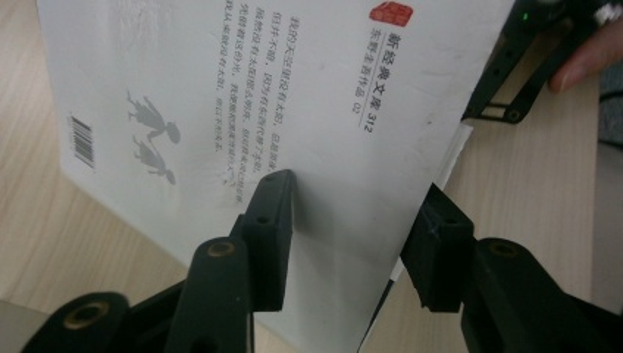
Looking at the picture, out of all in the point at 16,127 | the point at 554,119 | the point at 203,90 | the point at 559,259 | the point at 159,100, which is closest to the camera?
the point at 203,90

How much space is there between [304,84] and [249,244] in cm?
4.9

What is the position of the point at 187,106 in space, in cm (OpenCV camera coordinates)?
(-5.3, -3.0, 13.4)

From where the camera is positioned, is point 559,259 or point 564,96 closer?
point 559,259

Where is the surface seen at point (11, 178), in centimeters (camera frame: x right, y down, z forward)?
(-23.2, 0.1, 24.4)

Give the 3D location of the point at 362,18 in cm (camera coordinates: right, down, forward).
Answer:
(1.3, -4.0, 8.1)

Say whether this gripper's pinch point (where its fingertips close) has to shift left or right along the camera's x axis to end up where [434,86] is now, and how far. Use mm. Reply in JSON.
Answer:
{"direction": "right", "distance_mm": 20}

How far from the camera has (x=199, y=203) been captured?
0.527 ft

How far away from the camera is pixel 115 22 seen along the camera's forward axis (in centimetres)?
14.4

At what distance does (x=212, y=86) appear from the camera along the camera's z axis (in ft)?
0.392

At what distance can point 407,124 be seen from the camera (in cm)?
8.1

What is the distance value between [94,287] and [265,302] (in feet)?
0.666

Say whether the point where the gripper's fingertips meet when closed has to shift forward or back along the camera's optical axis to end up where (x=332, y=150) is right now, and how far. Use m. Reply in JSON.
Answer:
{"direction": "back", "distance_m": 0.020}

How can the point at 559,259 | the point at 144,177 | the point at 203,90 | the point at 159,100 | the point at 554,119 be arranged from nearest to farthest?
1. the point at 203,90
2. the point at 159,100
3. the point at 144,177
4. the point at 559,259
5. the point at 554,119

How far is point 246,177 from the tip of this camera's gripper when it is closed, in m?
0.039

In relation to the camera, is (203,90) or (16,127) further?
(16,127)

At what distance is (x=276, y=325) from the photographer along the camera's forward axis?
0.139m

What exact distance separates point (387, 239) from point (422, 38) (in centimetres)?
5.3

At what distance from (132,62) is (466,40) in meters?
0.142

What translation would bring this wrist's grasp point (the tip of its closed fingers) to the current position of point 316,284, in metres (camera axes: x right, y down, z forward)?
(-0.008, 0.031, 0.000)

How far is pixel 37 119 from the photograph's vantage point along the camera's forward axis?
0.256 metres

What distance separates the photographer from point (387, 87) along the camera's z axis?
0.082 meters

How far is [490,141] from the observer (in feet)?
0.732

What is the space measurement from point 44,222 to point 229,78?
0.218 metres

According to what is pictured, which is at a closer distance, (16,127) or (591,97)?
(591,97)

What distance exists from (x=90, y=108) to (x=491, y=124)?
25.7 cm

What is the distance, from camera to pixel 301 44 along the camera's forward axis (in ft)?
0.299
